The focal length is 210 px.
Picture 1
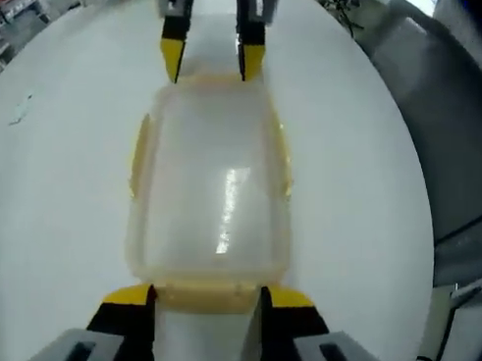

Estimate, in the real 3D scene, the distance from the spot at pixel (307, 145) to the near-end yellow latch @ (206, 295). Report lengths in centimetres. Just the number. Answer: 14.2
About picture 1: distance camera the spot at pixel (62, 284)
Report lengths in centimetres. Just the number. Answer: 10.5
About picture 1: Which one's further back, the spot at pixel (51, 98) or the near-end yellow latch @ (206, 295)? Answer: spot at pixel (51, 98)
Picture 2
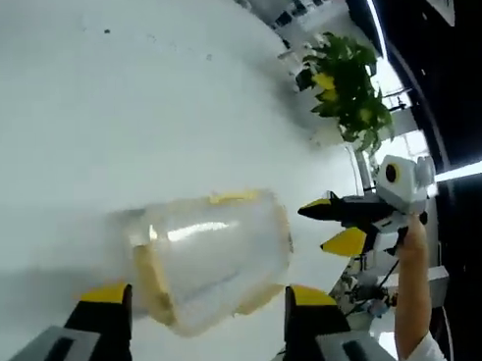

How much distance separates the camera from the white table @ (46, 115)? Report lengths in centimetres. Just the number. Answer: 13.0
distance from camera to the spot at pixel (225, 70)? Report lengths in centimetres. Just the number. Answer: 38.8
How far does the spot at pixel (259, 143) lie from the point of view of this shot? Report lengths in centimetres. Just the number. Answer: 39.9
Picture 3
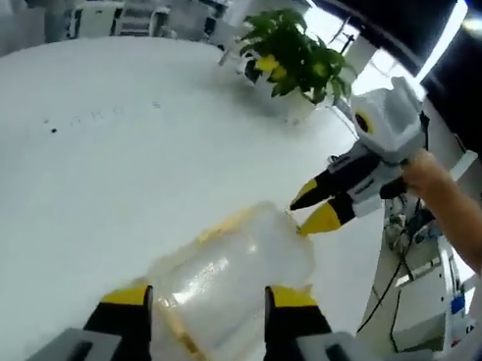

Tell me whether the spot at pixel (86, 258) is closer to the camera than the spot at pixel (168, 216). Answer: Yep
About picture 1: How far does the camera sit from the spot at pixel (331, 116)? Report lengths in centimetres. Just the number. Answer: 19.2
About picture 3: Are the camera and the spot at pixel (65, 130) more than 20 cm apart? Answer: Yep
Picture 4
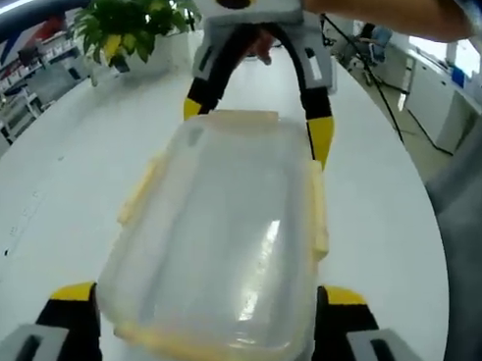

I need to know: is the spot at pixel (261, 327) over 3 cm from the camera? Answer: Yep
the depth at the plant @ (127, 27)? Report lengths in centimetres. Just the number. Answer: 33.9
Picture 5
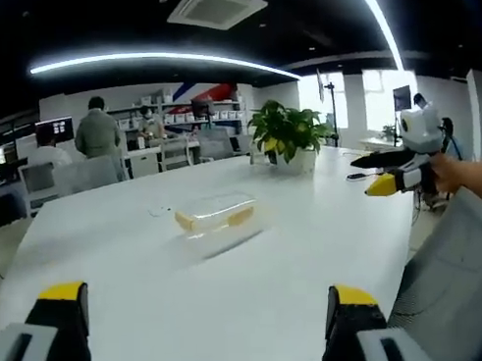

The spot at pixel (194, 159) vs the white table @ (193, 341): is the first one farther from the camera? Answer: Yep
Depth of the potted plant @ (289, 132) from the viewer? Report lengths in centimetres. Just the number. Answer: 83.8
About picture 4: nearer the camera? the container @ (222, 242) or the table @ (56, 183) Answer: container
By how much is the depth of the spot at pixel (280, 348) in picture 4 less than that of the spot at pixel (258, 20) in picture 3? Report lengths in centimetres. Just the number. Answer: 40.3
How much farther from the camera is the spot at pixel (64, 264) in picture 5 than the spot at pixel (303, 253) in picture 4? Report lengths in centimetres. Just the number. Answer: 19.6
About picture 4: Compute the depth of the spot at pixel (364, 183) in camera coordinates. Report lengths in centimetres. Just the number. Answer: 21.0
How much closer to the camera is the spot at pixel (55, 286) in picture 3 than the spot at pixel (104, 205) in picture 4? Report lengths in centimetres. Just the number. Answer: 8.3
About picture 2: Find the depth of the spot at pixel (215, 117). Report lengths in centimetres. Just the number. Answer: 32.1
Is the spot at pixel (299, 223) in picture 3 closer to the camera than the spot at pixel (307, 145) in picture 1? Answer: Nope
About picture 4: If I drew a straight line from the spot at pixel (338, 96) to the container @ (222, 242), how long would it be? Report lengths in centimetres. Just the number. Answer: 38.8
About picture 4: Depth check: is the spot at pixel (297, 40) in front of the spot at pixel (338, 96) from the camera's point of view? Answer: Yep
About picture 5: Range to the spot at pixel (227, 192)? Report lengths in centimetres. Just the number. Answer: 72.7
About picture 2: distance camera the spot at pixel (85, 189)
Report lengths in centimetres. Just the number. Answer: 15.3
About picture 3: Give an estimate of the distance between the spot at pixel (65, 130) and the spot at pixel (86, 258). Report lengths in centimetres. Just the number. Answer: 22.0
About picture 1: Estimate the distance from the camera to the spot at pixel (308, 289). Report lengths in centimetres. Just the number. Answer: 12.6
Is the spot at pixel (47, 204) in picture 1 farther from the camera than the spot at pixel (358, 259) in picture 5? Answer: Nope
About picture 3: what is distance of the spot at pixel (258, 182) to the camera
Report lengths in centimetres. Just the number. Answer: 37.6
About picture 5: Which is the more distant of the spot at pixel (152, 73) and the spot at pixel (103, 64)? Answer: spot at pixel (152, 73)
